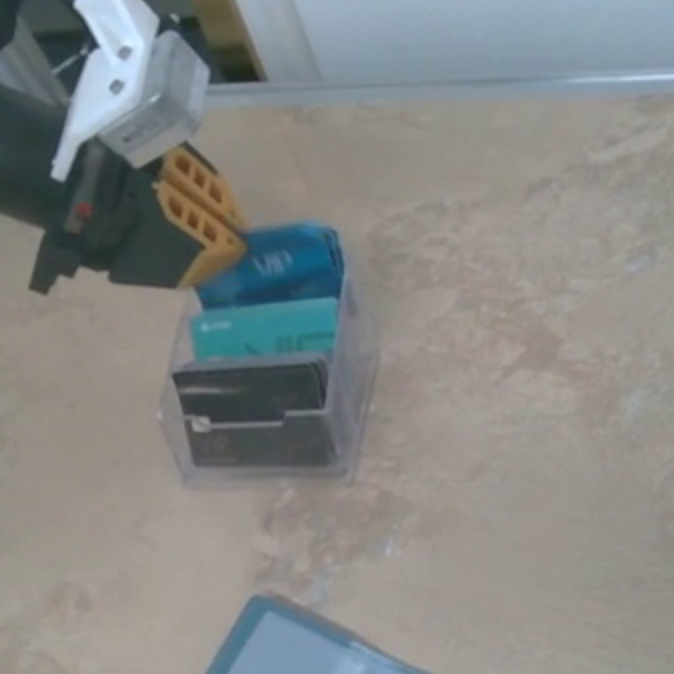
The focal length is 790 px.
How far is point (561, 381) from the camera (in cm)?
41.6
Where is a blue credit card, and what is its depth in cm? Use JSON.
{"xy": [285, 327], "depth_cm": 43.2}
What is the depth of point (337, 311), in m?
0.421
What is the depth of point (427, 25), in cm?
67.4
